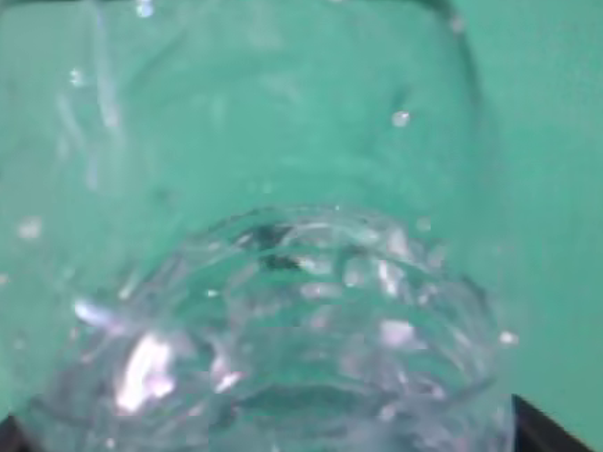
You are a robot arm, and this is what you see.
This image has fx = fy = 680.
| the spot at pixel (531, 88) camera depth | 32.0 centimeters. |
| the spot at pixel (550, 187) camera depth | 26.3 centimeters. |
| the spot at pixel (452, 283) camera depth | 23.6 centimeters. |
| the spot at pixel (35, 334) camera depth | 24.4 centimeters. |
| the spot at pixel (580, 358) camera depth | 20.1 centimeters. |
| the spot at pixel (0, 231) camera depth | 29.3 centimeters. |
